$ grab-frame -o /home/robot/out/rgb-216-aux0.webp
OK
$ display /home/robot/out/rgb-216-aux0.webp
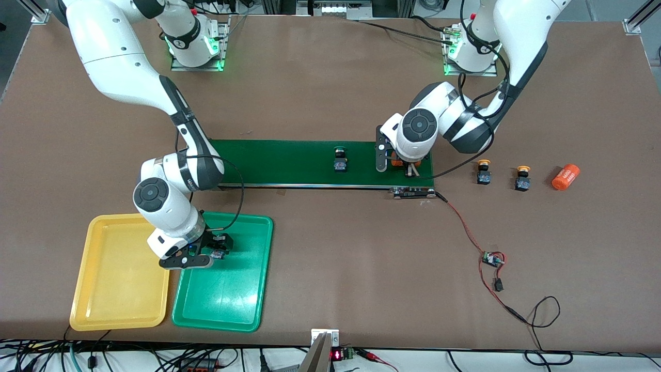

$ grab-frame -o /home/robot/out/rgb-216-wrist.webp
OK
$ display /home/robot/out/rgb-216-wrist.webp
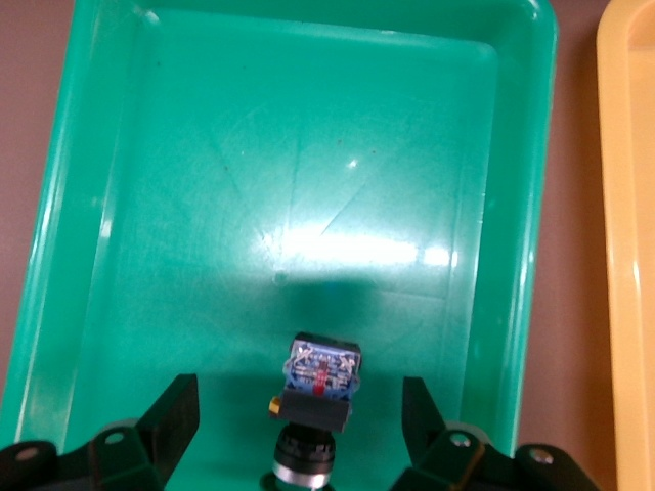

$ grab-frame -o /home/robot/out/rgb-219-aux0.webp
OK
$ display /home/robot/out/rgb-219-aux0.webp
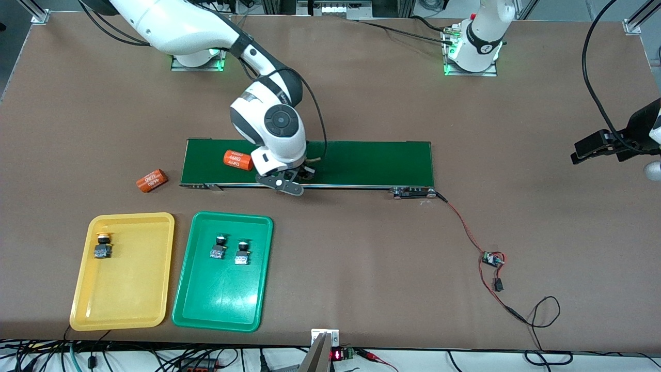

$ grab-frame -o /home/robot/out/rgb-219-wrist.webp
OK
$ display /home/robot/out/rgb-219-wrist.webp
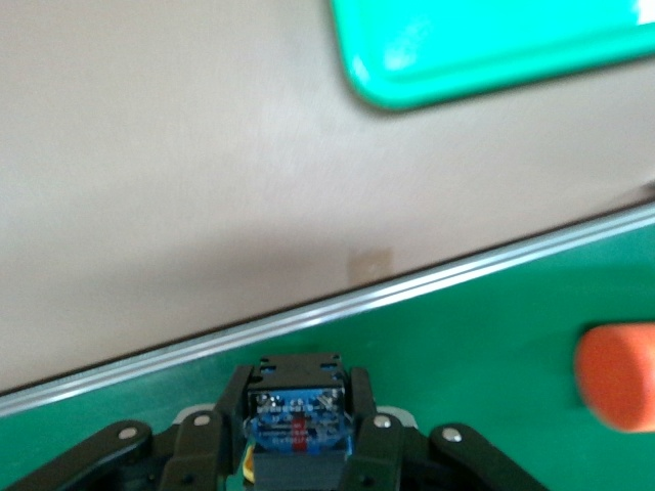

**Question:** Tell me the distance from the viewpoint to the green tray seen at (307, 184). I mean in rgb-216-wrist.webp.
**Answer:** ~0.22 metres

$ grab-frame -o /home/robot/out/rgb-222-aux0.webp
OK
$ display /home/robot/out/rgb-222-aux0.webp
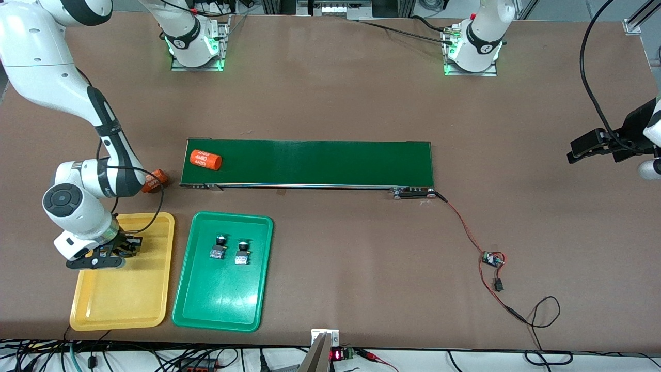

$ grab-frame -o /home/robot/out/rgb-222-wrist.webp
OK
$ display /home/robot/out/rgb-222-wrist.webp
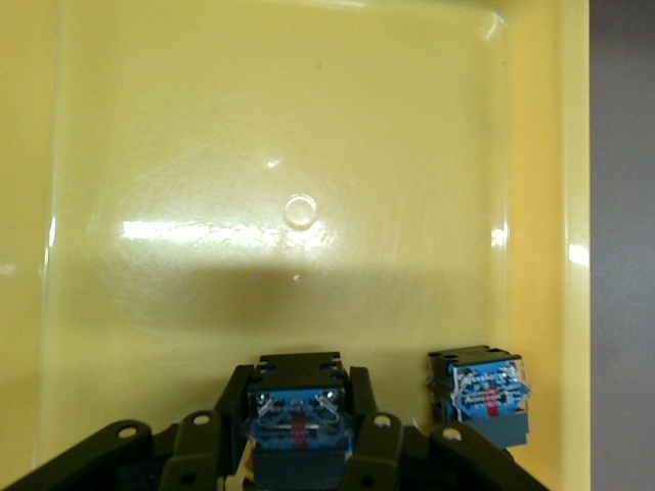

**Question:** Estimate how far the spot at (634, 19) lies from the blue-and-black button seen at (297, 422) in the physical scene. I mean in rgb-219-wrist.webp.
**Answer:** ~0.30 metres

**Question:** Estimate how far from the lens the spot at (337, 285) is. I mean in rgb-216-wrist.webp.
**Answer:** ~0.22 metres

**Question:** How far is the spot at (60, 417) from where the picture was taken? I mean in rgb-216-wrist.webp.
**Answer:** ~0.21 metres

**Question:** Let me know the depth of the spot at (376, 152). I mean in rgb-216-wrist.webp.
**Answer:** ~0.22 metres

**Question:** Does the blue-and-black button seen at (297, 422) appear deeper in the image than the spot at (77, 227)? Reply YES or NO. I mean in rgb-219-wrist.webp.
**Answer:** NO

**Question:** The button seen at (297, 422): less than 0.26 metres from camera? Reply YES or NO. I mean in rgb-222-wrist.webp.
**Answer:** YES

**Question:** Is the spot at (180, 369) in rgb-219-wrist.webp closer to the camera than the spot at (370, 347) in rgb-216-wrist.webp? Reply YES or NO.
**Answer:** YES

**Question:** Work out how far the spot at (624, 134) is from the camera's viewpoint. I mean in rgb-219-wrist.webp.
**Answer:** ~0.25 metres

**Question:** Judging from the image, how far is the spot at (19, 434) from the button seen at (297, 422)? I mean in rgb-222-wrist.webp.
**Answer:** ~0.12 metres

